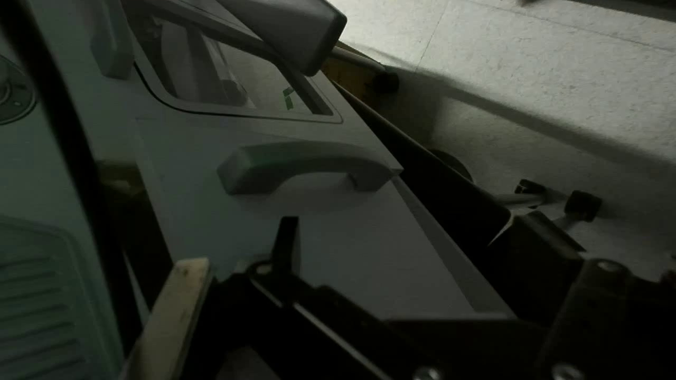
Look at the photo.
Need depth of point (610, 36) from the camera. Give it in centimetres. Roughly 72.4 cm
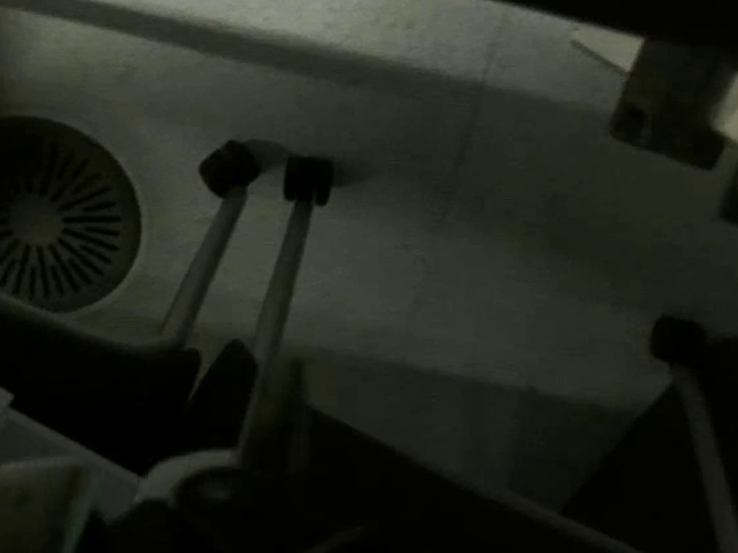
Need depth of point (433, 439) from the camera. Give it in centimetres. Roughly 116.1 cm
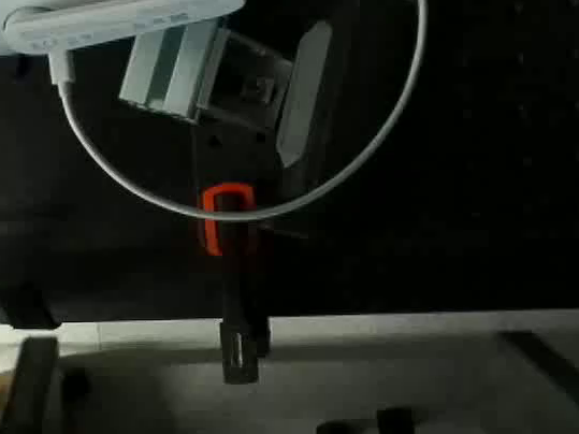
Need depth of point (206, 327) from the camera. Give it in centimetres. Roughly 123.7 cm
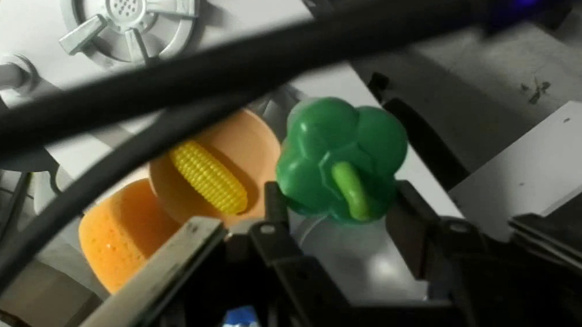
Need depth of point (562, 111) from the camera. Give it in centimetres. Roughly 67.1 cm
